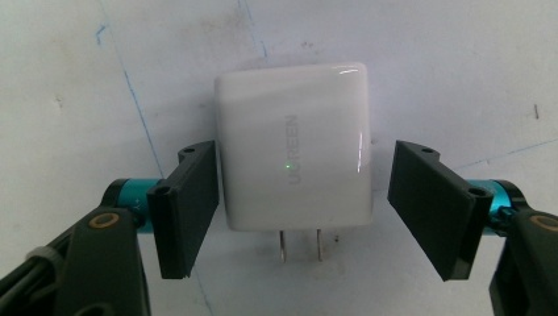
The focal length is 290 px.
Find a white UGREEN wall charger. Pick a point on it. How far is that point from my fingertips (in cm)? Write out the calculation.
Where the fingertips would meet: at (303, 176), depth ~ 11.4 cm
White UGREEN wall charger: at (294, 119), depth ~ 8.4 cm
Ahead = object depth - fingertip depth = 8.4 - 11.4 = -3.0 cm
Right of the fingertips ~ -0.5 cm
Down from the fingertips ~ -1.9 cm
Distance = sqrt(ahead**2 + right**2 + down**2) = sqrt((-3.0)**2 + (-0.5)**2 + (-1.9)**2) = 3.6 cm
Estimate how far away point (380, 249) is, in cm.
11.2
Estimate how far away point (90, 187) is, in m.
0.119
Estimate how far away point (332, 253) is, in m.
0.114
